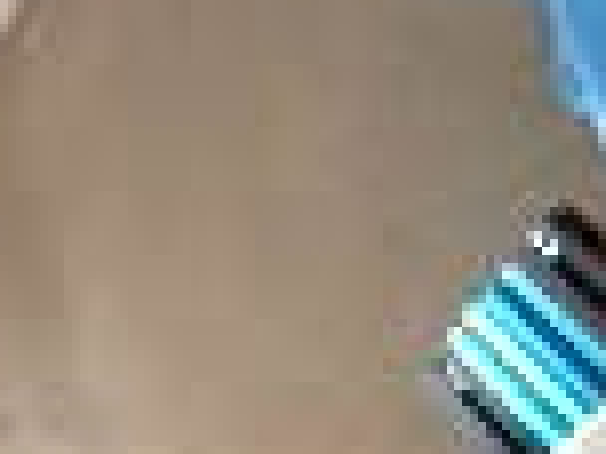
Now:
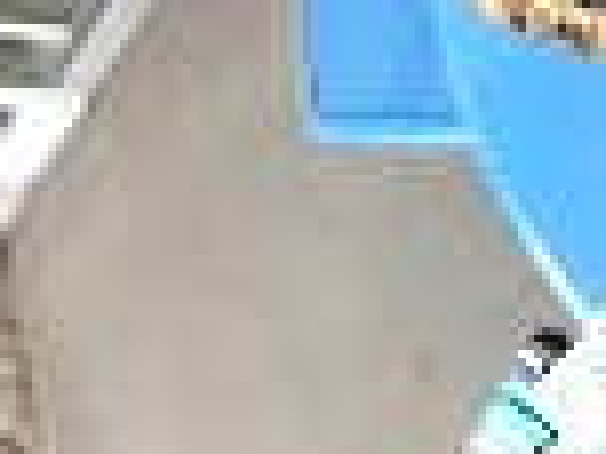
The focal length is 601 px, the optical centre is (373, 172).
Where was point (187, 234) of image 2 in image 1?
[175, 66]
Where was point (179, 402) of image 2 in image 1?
[143, 240]
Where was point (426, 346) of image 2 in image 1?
[408, 221]
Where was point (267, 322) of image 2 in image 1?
[244, 169]
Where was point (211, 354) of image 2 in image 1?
[182, 195]
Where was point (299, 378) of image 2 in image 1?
[268, 233]
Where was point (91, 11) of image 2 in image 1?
out of view
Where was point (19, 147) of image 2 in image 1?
out of view
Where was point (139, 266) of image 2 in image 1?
[122, 94]
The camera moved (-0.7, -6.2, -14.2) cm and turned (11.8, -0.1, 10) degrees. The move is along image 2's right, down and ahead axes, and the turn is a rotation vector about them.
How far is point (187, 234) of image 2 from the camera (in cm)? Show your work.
Same point in image 1: (175, 66)
Lens distortion: too large to triangulate
Depth by eye: about 216.1 cm
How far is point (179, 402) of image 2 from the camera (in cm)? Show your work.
Same point in image 1: (143, 240)
Lens distortion: too large to triangulate
Depth by eye: about 224.9 cm
